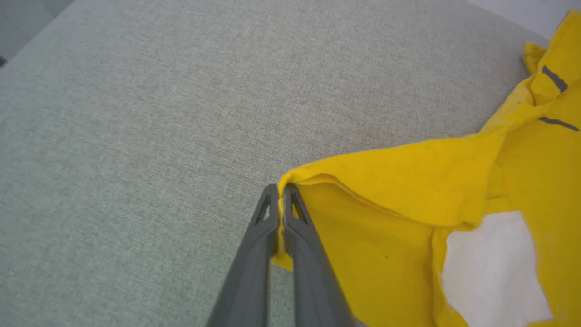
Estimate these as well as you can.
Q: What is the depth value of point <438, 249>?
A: In this image, the depth of point <438, 249> is roughly 114 mm.
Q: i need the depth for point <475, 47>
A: In camera coordinates, point <475, 47> has a depth of 197 mm.
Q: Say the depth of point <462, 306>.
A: Relative to the camera, point <462, 306> sits at a depth of 105 mm.
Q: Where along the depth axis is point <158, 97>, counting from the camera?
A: Seen from the camera, point <158, 97> lies at a depth of 147 mm.
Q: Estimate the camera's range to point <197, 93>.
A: From the lens, point <197, 93> is about 149 mm away.
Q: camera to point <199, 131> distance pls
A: The camera is separated from point <199, 131> by 138 mm.
